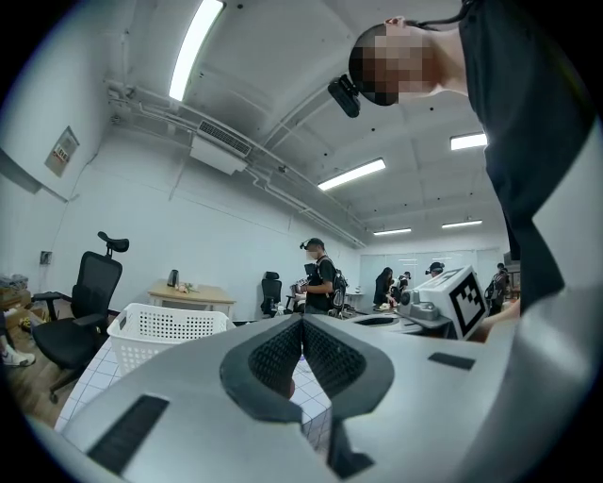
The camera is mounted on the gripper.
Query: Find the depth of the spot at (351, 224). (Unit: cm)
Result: approximately 535.5 cm
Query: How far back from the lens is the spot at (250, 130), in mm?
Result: approximately 2094 mm
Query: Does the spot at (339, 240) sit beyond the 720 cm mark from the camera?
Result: nope
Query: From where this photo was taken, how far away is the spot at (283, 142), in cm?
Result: approximately 252.5 cm
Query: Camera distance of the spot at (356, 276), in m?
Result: approximately 5.575 m
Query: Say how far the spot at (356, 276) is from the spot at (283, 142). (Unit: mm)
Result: approximately 5319 mm
